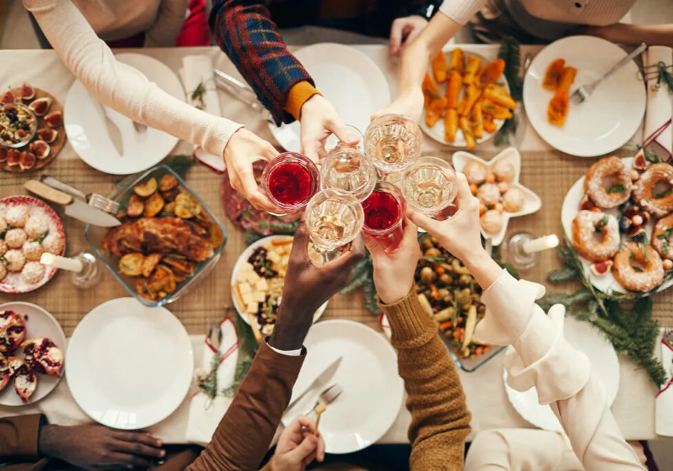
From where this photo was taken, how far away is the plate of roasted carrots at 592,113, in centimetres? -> 128 centimetres
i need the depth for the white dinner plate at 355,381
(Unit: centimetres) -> 122 centimetres
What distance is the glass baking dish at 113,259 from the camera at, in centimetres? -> 118 centimetres
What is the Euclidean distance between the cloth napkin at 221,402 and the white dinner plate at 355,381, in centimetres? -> 28 centimetres
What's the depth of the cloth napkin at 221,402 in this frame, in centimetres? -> 120 centimetres
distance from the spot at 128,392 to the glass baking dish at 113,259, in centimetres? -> 28 centimetres
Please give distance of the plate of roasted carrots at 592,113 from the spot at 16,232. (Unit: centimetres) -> 126 centimetres
